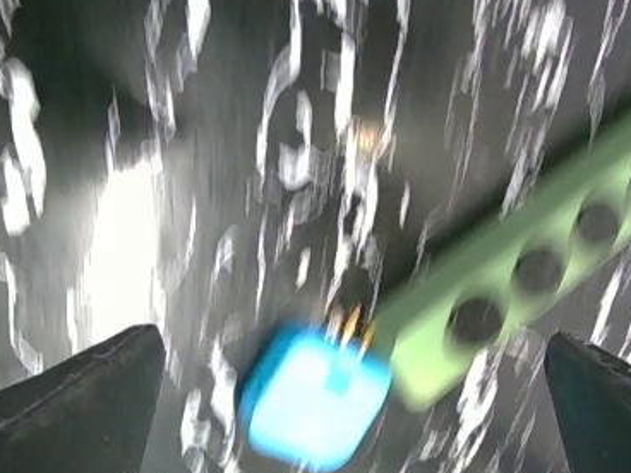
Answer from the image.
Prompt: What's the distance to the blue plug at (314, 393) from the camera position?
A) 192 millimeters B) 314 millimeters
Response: B

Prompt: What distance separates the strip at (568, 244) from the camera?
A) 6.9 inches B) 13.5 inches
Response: B

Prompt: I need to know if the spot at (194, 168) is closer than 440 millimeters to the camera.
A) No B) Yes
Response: B

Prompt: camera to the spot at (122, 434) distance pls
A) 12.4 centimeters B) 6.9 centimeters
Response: A

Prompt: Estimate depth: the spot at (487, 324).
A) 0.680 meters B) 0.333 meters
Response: B

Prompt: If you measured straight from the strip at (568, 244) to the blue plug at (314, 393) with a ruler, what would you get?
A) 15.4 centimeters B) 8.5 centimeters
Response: A

